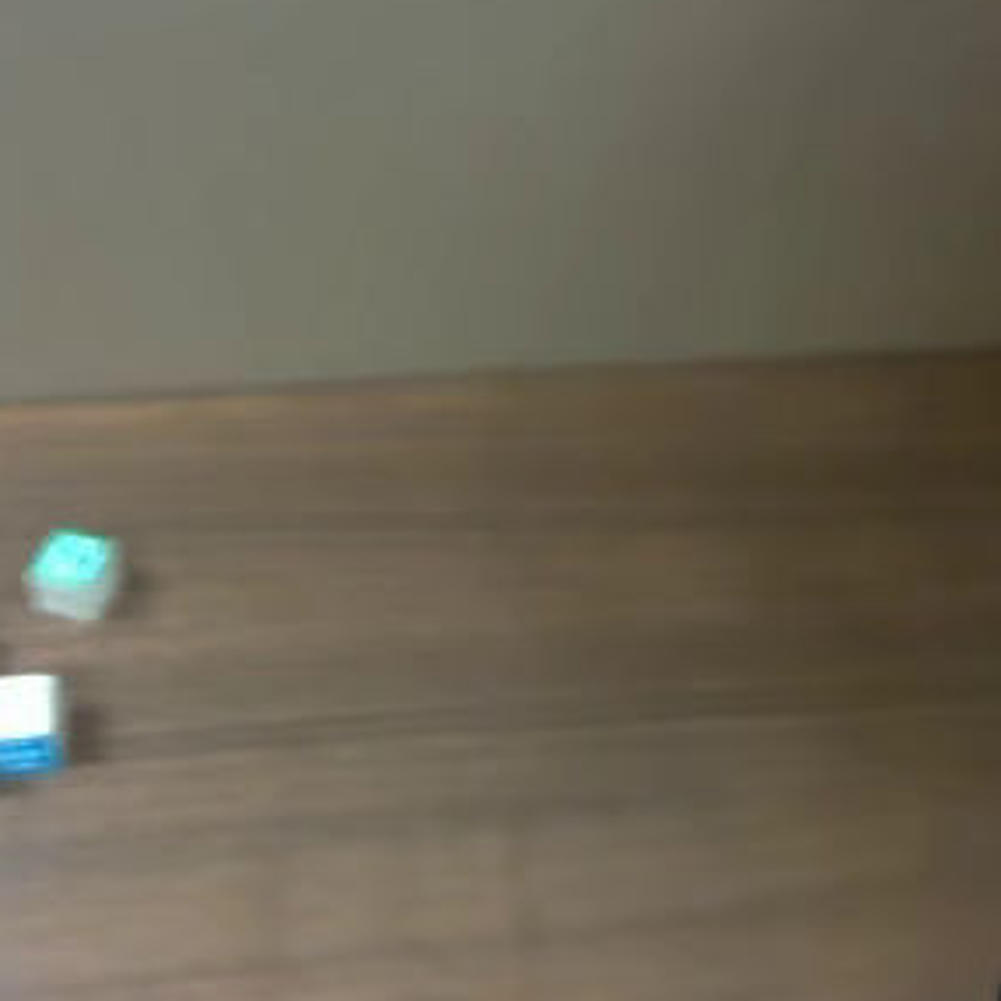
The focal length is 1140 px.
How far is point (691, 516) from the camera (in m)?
0.636
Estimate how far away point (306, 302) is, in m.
0.624
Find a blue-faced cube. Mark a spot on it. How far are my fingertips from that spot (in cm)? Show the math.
Where the fingertips would meet: pixel (455, 936), depth ~ 9.5 cm
Blue-faced cube: pixel (75, 561), depth ~ 53.7 cm
Ahead = object depth - fingertip depth = 53.7 - 9.5 = 44.2 cm
Right of the fingertips ~ -18.1 cm
Down from the fingertips ~ -1.5 cm
Straight-line distance = sqrt(ahead**2 + right**2 + down**2) = sqrt(44.2**2 + (-18.1)**2 + (-1.5)**2) = 47.8 cm
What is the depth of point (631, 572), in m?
0.607
